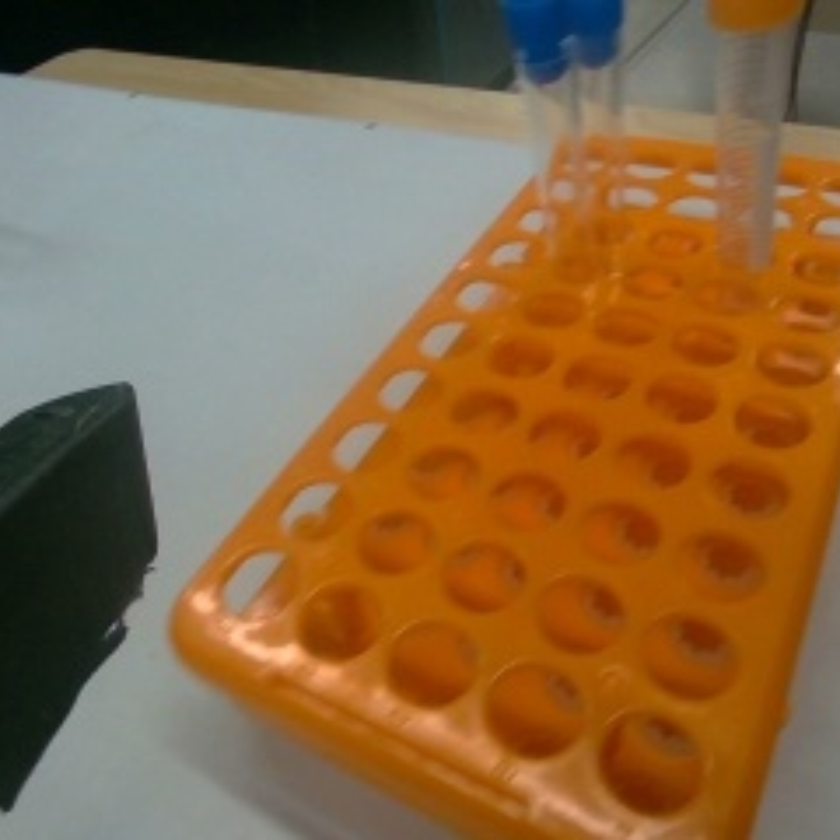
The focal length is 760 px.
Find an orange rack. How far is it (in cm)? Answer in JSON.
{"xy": [502, 593], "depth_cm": 16.3}
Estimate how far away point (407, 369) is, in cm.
21.6
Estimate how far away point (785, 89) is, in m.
0.189
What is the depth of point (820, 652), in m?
0.195
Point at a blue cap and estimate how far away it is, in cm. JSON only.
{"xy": [537, 61], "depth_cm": 18.6}
